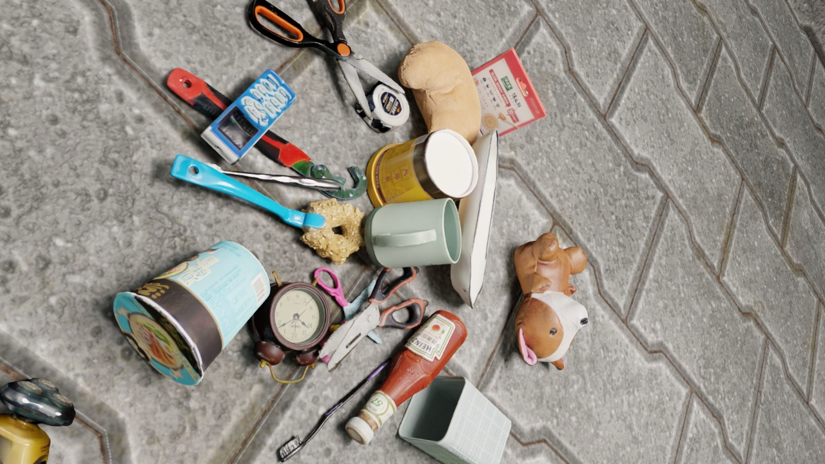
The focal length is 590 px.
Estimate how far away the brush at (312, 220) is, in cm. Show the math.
Opposite edges: (177, 155), (357, 251)
Real size across the view ≈ 23.6 cm
Apparent size = √((357 − 177)² + (251 − 155)²) = 204 px
Distance from the camera = focal length × real size ÷ apparent size = 590 × 23.6 ÷ 204 = 68.3 cm
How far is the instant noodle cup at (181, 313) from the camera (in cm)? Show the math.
Opposite edges: (133, 348), (269, 278)
Real size across the view ≈ 15.3 cm
Apparent size = √((269 − 133)² + (348 − 278)²) = 153 px
Distance from the camera = focal length × real size ÷ apparent size = 590 × 15.3 ÷ 153 = 59.0 cm
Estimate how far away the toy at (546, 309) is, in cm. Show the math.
Opposite edges: (551, 233), (551, 363)
Real size across the view ≈ 20.0 cm
Apparent size = 363 − 233 = 130 px
Distance from the camera = focal length × real size ÷ apparent size = 590 × 20.0 ÷ 130 = 90.8 cm
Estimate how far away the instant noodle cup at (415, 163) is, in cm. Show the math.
Opposite edges: (366, 171), (477, 162)
Real size across the view ≈ 15.1 cm
Apparent size = √((477 − 366)² + (171 − 162)²) = 111 px
Distance from the camera = focal length × real size ÷ apparent size = 590 × 15.1 ÷ 111 = 80.3 cm
